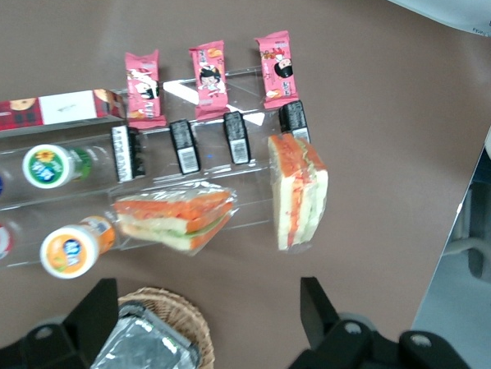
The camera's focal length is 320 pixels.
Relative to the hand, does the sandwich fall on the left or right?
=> right
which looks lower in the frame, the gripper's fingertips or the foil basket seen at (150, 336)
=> the foil basket seen at (150, 336)
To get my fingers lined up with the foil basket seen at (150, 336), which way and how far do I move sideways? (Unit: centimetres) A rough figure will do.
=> left by 13
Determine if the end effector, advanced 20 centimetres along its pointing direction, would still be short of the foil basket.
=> yes
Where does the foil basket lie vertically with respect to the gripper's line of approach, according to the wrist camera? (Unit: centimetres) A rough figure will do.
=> down by 26
